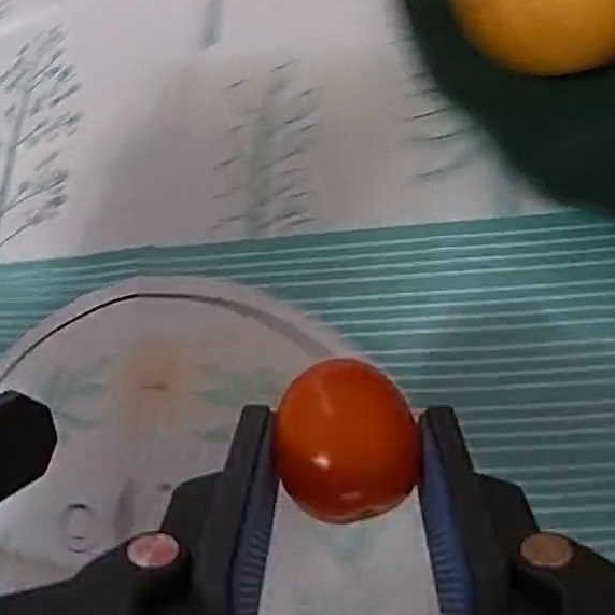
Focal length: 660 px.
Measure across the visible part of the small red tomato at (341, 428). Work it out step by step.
Real size ≈ 2.9 cm
Edge pixels: (328, 360), (360, 520)
Size in pixels = √((360 - 328)² + (520 - 360)²) = 163 px
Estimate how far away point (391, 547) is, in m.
0.162
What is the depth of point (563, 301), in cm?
17.4
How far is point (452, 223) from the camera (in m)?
0.192
